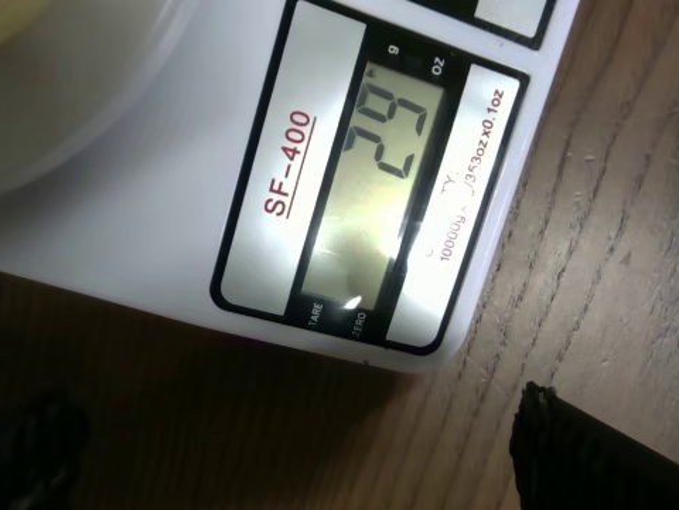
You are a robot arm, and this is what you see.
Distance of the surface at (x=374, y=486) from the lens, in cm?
Around 13.3 cm.
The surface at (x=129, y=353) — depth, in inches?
The depth is 4.7 in.
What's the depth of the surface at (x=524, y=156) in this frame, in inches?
About 4.3 in from the camera.
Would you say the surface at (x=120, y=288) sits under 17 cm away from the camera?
yep
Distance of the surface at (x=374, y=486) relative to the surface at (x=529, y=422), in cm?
I get 5.5 cm.
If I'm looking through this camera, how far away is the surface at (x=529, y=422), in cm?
Looks like 9.8 cm.
